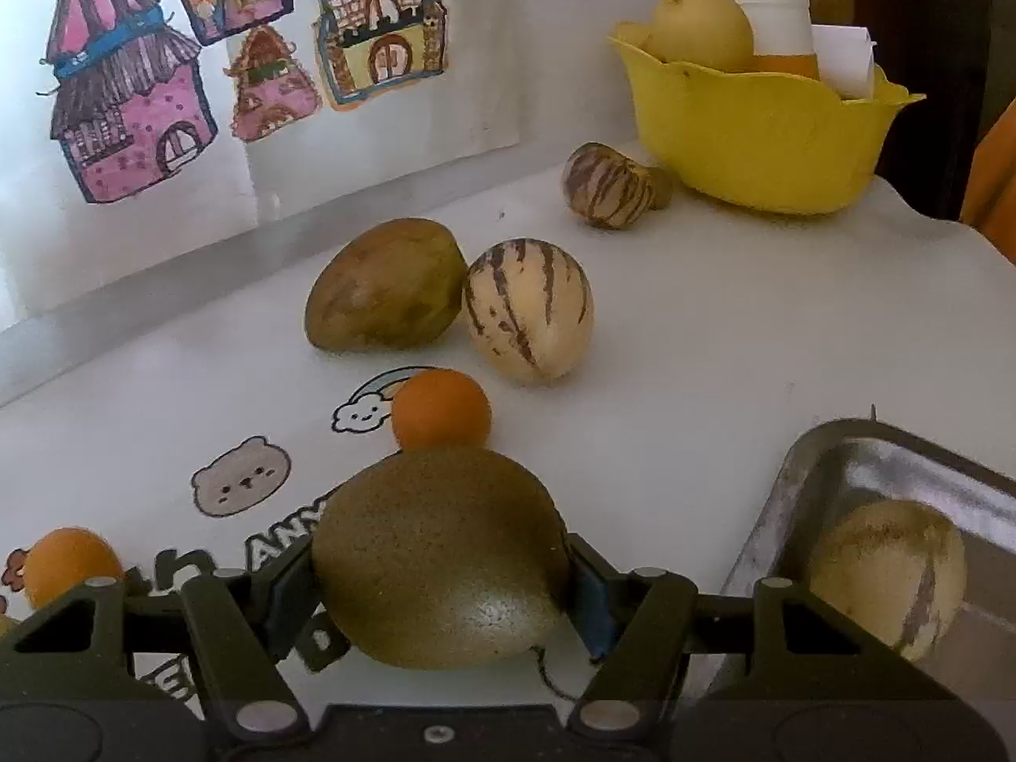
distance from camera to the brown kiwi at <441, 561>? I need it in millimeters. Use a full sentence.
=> The camera is separated from the brown kiwi at <441, 561> by 109 millimeters.
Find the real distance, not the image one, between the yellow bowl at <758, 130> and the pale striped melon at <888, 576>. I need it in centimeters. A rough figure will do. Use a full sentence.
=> The distance separating the yellow bowl at <758, 130> and the pale striped melon at <888, 576> is roughly 25 centimeters.
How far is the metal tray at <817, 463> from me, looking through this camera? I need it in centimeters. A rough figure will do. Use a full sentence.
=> In camera coordinates, the metal tray at <817, 463> has a depth of 17 centimeters.
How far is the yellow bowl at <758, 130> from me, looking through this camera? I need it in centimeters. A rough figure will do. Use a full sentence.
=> Along the camera's viewing axis, the yellow bowl at <758, 130> is 26 centimeters out.
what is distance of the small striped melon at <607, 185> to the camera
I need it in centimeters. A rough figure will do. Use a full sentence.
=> The estimated depth of the small striped melon at <607, 185> from the camera is 29 centimeters.
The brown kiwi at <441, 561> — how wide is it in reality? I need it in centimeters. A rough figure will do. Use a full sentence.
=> The brown kiwi at <441, 561> is roughly 5 centimeters across.
